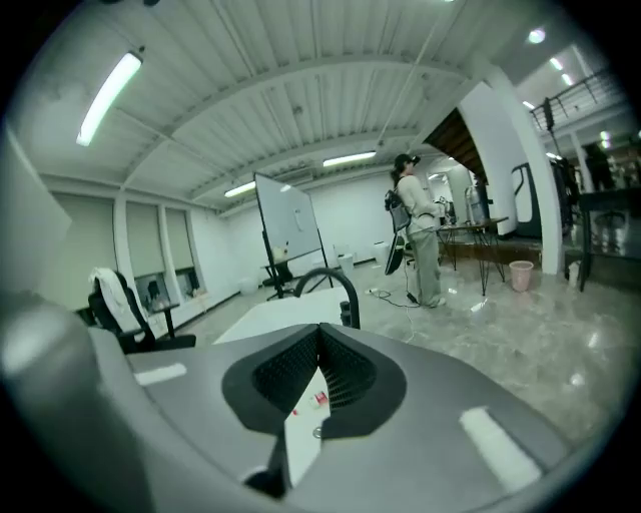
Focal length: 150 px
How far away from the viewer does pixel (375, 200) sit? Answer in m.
4.07
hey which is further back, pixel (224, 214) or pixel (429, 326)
pixel (224, 214)
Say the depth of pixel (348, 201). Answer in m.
4.14
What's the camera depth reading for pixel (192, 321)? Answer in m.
2.52
